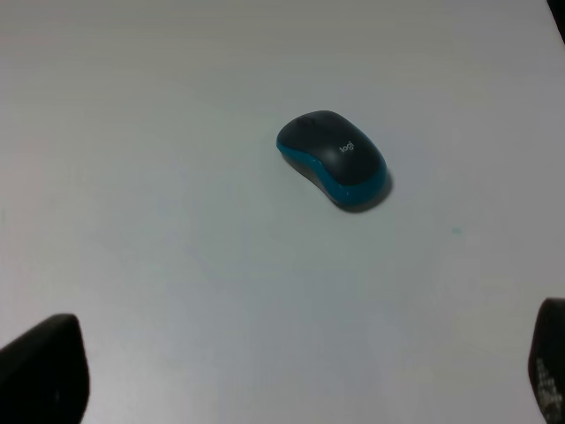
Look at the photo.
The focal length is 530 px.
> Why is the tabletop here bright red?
The tabletop isn't red; it is a pale whitish grey.
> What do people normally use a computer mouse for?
Moving a cursor and clicking
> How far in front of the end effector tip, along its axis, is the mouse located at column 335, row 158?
Roughly 27.3 centimetres.
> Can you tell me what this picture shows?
A black and blue computer mouse rests on a plain pale surface, with dark gripper fingers visible at the lower corners.
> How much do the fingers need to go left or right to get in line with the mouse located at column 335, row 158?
Best guess: 3.3 centimetres right.
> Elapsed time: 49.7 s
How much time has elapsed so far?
49.7 seconds
